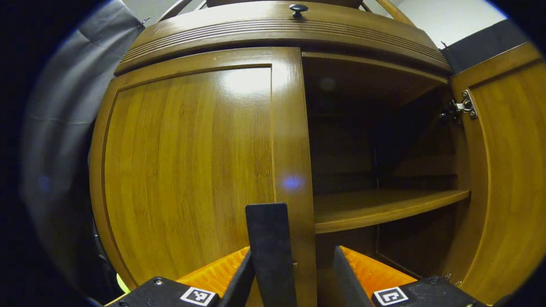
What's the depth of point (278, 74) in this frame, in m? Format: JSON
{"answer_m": 0.181}
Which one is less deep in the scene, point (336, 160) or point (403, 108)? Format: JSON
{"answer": "point (403, 108)"}
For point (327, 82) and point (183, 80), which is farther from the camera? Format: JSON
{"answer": "point (327, 82)"}
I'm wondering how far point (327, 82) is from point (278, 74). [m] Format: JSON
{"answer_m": 0.135}
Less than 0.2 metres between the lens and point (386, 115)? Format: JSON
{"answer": false}
